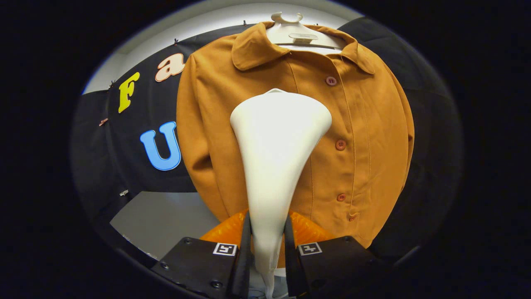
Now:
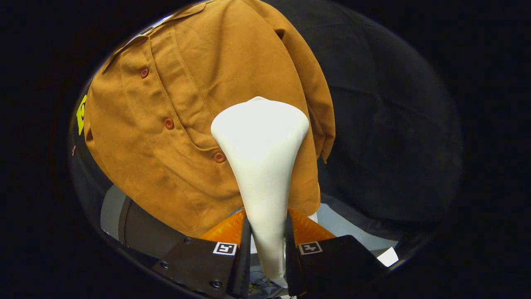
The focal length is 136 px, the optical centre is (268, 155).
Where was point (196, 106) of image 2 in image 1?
[363, 192]
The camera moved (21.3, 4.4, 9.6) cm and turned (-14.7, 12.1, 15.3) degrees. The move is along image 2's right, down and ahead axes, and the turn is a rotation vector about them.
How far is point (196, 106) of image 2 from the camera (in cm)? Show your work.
Same point in image 1: (363, 192)
Lens distortion: too large to triangulate
Estimated depth ~ 13.1 cm
